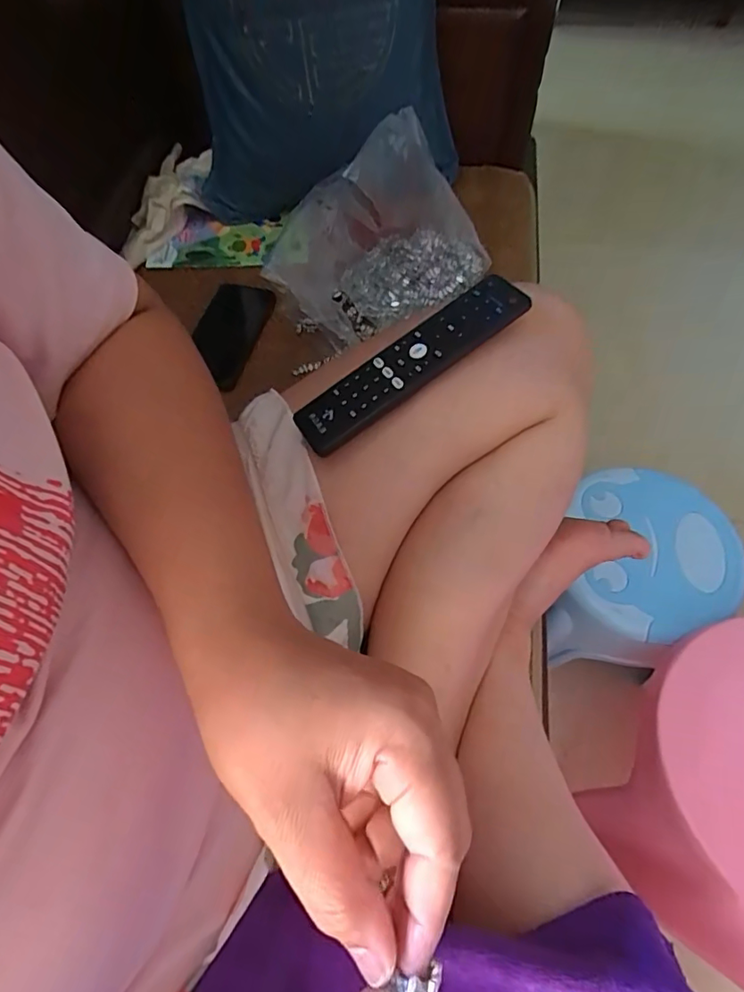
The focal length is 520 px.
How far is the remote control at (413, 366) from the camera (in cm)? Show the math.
Edge pixels: (304, 439), (518, 288)
True size across the line of sight ≈ 17.0 cm
Size in the image = √((518 − 304)² + (439 − 288)²) = 262 px
Depth = focal length × true size ÷ size in the image = 520 × 17.0 ÷ 262 = 33.7 cm
